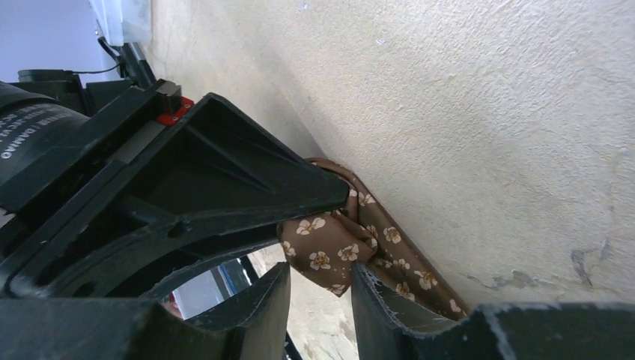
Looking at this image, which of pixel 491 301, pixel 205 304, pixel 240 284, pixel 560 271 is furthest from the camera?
pixel 205 304

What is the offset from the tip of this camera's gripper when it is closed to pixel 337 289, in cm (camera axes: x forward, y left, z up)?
(0.8, -0.9, -1.4)

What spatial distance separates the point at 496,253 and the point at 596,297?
3.0 centimetres

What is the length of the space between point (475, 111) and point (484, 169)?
0.020 metres

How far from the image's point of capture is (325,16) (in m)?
0.151

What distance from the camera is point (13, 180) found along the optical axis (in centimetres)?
10.1

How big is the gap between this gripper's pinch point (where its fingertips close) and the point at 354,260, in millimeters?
17

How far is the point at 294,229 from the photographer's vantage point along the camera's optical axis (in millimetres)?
151

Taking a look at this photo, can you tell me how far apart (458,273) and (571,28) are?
91 mm

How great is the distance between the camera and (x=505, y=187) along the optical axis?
108mm

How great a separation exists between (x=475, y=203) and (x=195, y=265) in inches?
4.82

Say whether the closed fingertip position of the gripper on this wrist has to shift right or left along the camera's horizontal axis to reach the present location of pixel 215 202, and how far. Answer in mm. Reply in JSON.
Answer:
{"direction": "left", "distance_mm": 42}

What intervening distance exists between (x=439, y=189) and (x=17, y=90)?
18.4cm

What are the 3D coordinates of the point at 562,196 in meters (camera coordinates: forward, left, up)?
(0.095, -0.071, -0.004)

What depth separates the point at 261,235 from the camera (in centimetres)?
16.2

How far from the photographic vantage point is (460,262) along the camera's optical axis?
0.426 feet

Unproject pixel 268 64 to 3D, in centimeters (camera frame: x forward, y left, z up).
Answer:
(20.0, 3.4, 7.4)

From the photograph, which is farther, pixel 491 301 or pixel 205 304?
pixel 205 304

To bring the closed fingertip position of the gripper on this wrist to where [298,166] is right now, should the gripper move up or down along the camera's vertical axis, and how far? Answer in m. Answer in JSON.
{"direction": "up", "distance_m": 0.044}

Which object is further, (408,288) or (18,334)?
(408,288)

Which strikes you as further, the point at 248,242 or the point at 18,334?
the point at 248,242

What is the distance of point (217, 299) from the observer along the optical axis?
450mm

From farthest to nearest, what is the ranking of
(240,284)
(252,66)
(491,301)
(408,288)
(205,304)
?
1. (205,304)
2. (240,284)
3. (252,66)
4. (408,288)
5. (491,301)

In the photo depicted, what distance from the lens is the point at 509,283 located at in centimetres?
11.6

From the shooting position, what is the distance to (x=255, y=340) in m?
0.081

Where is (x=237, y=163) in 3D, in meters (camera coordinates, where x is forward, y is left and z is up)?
(0.140, 0.037, 0.009)

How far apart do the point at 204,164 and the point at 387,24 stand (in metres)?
0.095
